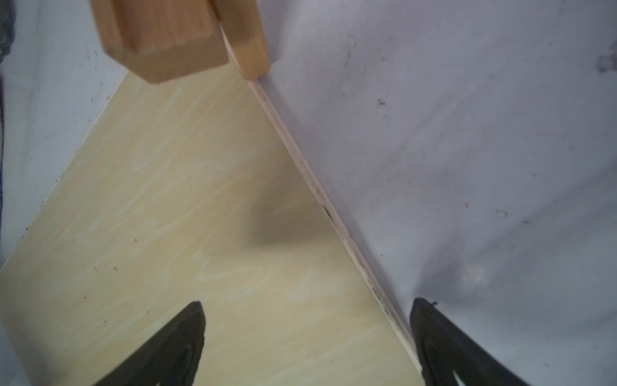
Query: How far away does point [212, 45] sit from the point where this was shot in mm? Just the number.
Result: 67
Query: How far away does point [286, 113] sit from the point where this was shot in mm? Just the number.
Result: 111
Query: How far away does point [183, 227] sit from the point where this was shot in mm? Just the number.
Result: 147
